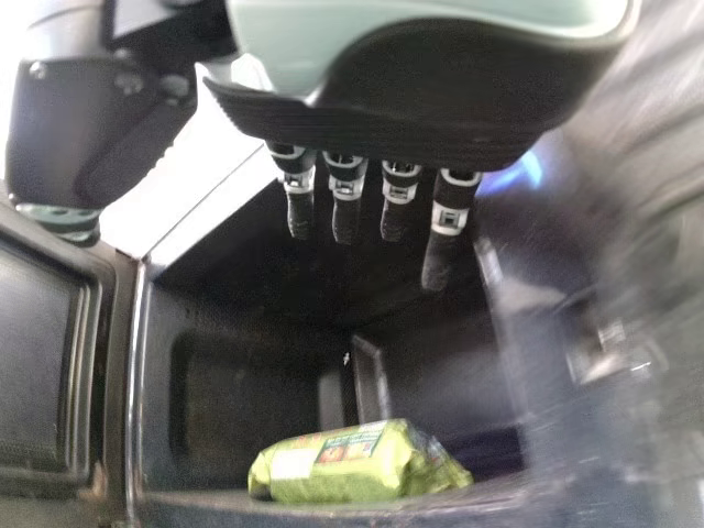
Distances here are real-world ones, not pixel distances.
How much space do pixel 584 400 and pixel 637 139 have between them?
66 millimetres

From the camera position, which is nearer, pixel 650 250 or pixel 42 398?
pixel 650 250

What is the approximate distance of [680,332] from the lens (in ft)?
0.248

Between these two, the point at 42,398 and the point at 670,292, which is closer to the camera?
the point at 670,292

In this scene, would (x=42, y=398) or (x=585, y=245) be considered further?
(x=42, y=398)

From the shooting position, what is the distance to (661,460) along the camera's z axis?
0.071m

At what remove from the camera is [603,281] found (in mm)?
90

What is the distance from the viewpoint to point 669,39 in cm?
8.7

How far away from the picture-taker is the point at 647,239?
8.5cm

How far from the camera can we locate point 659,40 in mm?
88

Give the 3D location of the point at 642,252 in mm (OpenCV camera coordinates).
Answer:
(61, -1, 85)

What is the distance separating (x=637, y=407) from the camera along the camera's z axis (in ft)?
0.257

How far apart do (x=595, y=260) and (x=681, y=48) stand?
0.209 feet

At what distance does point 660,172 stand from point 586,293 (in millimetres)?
35

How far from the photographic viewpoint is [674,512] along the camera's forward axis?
0.065 m

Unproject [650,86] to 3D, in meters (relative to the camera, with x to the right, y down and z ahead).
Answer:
(0.070, -0.045, 0.089)

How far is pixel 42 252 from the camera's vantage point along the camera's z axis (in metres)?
0.326

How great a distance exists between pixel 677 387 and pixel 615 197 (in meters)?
0.047

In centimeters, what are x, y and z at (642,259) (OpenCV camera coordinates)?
(6.0, 0.0, 8.5)

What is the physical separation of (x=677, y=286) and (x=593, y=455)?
0.143 feet

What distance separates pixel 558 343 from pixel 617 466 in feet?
0.110
